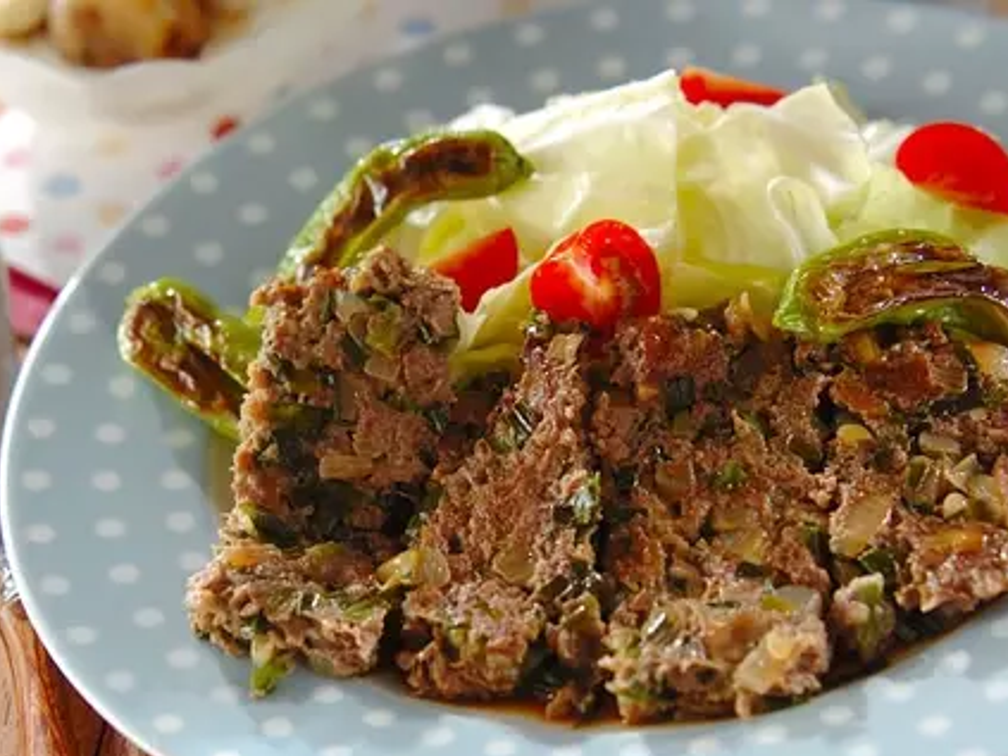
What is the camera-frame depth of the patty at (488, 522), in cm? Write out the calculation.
Edges: (549, 335), (498, 700)
Actual size parallel to the image plane ≈ 6.5 cm
Size in pixels = sqrt((549 - 498)^2 + (700 - 335)^2) = 369 px
Focal length ≈ 4860 px
Distance from the camera = focal length * actual size / size in pixels = 4860 * 6.5 / 369 = 85.6 cm
